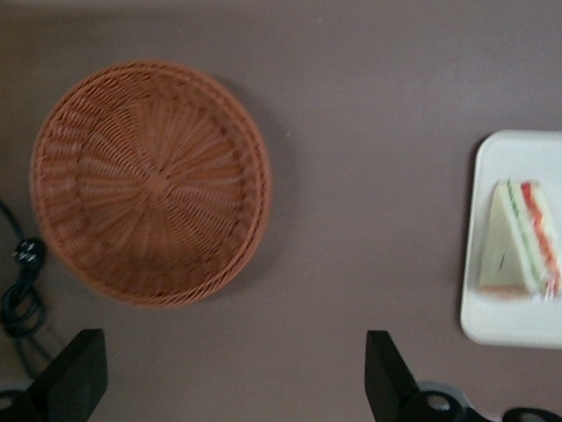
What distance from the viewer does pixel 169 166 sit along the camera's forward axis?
1.811 feet

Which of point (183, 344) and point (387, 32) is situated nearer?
point (387, 32)

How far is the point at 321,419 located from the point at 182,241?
0.307m

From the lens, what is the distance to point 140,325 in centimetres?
60.5

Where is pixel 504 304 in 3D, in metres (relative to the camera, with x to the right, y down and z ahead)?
(0.284, 0.118, 0.572)

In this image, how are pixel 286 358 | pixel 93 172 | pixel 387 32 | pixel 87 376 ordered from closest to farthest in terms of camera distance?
1. pixel 87 376
2. pixel 387 32
3. pixel 93 172
4. pixel 286 358

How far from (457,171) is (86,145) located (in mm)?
467

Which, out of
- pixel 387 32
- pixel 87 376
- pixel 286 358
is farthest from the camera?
pixel 286 358

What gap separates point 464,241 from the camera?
56.3cm

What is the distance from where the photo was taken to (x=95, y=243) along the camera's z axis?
56.9 cm

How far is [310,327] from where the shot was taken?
1.944 feet

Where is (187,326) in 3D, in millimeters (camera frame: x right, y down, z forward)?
(-127, 155, 601)

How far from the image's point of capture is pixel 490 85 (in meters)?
0.529

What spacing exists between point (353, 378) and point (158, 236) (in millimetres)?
319

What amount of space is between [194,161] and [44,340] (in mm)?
335

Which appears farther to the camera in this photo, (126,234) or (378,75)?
(126,234)

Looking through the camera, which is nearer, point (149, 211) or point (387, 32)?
point (387, 32)

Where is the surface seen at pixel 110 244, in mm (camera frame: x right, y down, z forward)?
(-222, 44, 574)

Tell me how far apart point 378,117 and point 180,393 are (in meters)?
0.456

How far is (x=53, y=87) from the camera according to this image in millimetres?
557

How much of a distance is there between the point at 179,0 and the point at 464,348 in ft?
1.868

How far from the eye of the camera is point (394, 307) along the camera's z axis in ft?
1.911

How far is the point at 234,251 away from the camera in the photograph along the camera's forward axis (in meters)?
0.537
